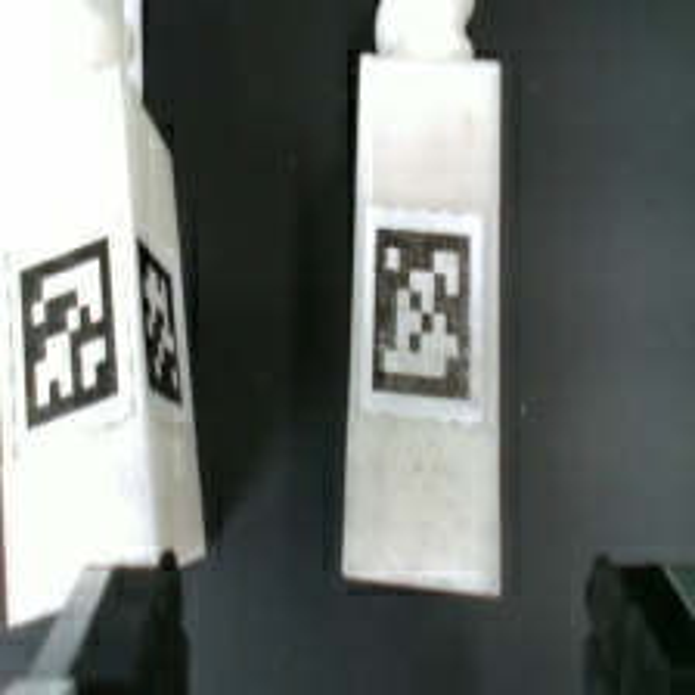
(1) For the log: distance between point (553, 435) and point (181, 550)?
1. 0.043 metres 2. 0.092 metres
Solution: 2. 0.092 metres
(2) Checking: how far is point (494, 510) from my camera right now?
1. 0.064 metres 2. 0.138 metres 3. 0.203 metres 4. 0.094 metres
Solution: 4. 0.094 metres
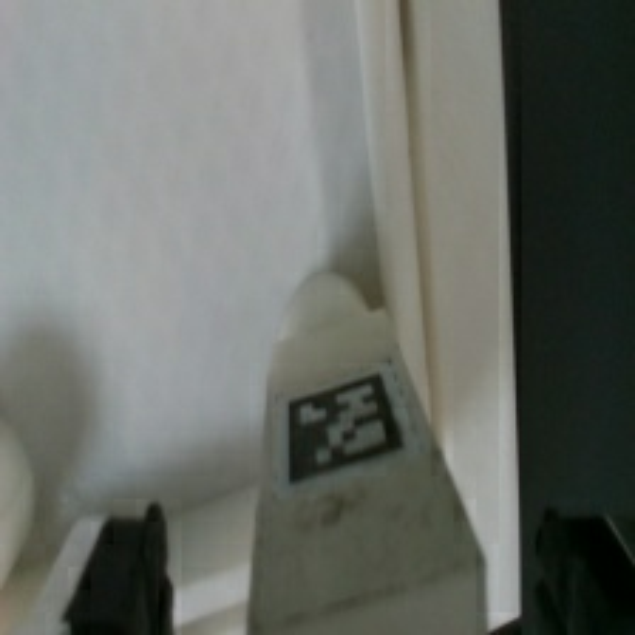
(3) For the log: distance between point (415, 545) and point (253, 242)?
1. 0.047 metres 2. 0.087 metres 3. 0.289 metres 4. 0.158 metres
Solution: 2. 0.087 metres
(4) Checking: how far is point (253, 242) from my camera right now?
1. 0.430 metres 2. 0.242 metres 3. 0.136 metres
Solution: 3. 0.136 metres
